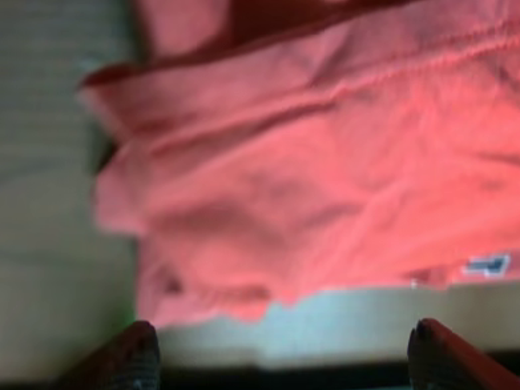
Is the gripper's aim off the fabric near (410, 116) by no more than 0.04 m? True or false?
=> False.
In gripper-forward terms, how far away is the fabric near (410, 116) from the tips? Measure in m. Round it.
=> 0.06 m.
